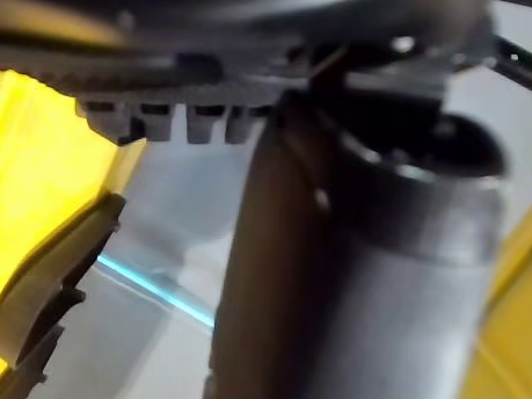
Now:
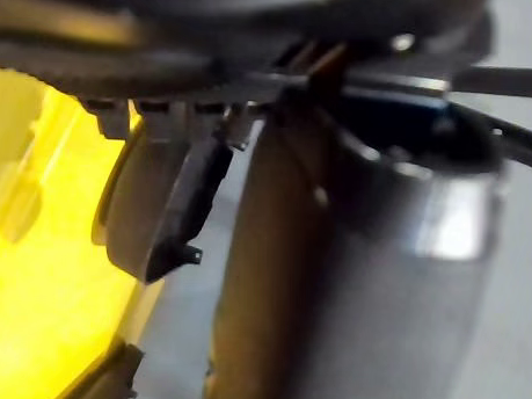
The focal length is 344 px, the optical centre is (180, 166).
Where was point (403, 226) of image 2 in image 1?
moved
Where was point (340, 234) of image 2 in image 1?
on the gripper
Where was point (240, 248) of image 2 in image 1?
on the gripper
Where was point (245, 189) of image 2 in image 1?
on the gripper
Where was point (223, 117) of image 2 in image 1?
on the gripper
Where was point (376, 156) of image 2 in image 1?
on the gripper
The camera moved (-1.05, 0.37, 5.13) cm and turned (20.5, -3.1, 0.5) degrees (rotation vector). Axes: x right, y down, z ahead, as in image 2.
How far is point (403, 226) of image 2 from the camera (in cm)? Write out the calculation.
In image 1: it moved, so can't triangulate
Depth by eye ≈ 4.4 cm
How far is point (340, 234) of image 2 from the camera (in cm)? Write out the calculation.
In image 1: it moves with the camera, so can't triangulate
Depth by eye ≈ 4.8 cm
